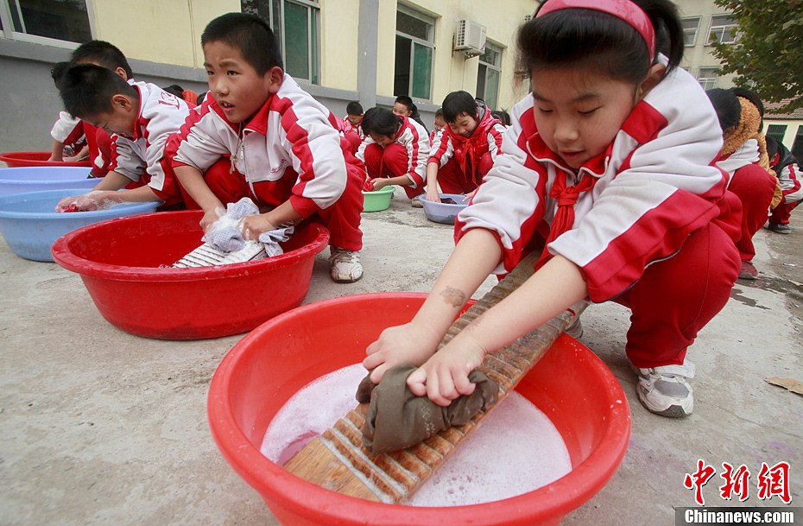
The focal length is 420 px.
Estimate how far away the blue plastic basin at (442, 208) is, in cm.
264.9
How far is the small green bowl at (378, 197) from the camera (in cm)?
297.1
